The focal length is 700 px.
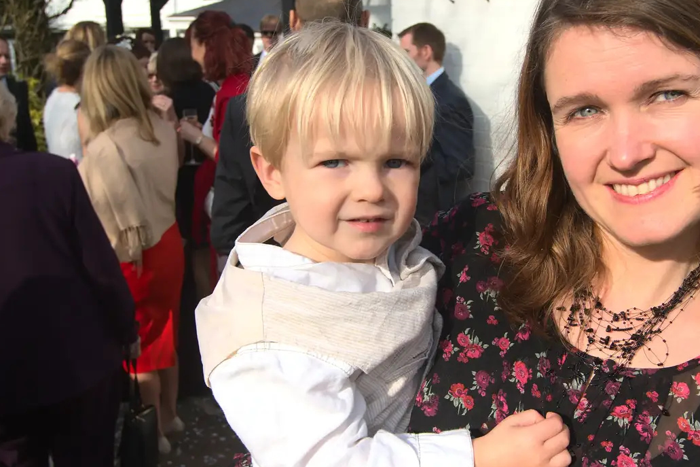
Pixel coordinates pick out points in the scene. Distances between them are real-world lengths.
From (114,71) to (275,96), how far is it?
9.85 ft

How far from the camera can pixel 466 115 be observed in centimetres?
501

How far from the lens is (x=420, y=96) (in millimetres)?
1404

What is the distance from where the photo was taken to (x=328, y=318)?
1297 millimetres

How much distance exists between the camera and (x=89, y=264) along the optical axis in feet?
9.90

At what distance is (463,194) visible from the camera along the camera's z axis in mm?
6186

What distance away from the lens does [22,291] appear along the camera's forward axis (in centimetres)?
287

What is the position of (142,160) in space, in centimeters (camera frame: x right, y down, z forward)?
(-118, -42, 412)

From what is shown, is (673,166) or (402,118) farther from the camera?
(402,118)

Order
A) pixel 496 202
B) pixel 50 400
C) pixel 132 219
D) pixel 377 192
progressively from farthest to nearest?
pixel 132 219 → pixel 50 400 → pixel 496 202 → pixel 377 192

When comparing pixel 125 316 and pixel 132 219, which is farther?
pixel 132 219

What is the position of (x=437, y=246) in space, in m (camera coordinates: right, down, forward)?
(0.20, 0.03, 1.62)

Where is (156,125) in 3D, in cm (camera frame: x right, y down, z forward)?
(-114, -64, 428)

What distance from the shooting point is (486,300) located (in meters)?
1.40

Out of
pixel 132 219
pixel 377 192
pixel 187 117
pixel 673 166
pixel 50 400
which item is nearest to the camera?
pixel 673 166

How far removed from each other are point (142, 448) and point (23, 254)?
1.03 m

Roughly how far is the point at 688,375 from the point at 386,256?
2.06ft

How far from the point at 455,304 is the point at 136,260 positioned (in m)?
3.14

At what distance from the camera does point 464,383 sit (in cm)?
132

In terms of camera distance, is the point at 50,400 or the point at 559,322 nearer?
the point at 559,322

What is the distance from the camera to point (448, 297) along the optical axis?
1.47 m

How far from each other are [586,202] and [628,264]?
0.23 meters

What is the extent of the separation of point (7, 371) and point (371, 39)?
87.0 inches
